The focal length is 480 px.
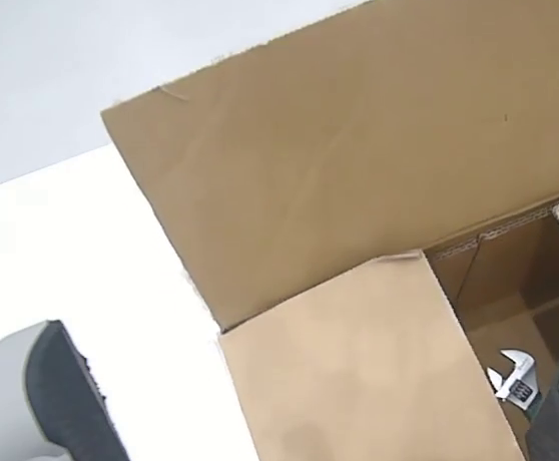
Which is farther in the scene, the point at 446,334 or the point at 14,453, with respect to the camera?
the point at 446,334

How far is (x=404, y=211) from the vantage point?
0.257m

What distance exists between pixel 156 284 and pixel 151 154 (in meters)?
0.270

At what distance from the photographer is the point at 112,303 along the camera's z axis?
0.478m

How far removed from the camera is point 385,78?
0.228 m

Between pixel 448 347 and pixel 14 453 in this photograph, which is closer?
pixel 14 453

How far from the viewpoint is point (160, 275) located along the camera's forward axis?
0.485 m

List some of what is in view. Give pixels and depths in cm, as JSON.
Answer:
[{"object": "white tabletop", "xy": [26, 224], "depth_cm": 54.4}, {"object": "metal wrench", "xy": [519, 378], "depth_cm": 34.0}, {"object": "brown cardboard box", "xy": [498, 278], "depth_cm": 32.8}]

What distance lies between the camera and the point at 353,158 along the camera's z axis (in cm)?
24.1

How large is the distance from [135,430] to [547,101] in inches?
15.43

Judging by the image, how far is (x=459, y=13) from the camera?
223mm

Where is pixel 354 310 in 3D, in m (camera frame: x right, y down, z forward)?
(0.041, 0.043, 0.260)

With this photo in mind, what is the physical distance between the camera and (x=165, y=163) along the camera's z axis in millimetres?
234

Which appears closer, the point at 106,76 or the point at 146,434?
the point at 146,434

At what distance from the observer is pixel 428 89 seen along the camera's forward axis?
0.765 ft

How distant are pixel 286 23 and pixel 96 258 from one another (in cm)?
123.3

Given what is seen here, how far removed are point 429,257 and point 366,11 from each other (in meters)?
0.131

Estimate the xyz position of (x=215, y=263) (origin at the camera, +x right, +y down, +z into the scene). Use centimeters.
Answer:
(-3.3, 1.7, 25.5)
